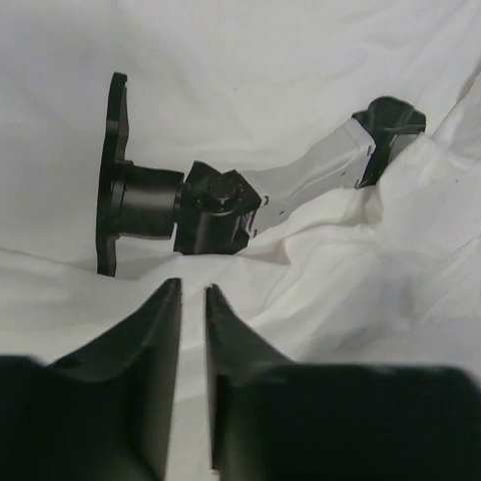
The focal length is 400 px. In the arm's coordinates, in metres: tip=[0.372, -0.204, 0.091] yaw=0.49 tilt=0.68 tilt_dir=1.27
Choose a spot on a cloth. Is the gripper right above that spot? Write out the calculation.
Cloth: at (389, 273)
Spot straight below the gripper: (129, 228)
Offset right in the image ≈ 0.225 m
Offset up in the image ≈ -0.084 m
Image right, in the arm's axes = (cos(yaw), sin(yaw)) = (cos(0.49), sin(0.49)) = (0.882, 0.471)
Image up, in the arm's axes = (-sin(yaw), cos(yaw)) = (-0.471, 0.882)
Move = offset right × image right + offset up × image up = 0.225 × (0.882, 0.471) + (-0.084) × (-0.471, 0.882) = (0.238, 0.032) m
Target = tip + move = (0.372, -0.204) + (0.238, 0.032) = (0.610, -0.172) m
Length of the move = √(0.238² + 0.032²) = 0.240 m
Lined up (within 0.02 m)? 0.240 ≥ 0.02, so no
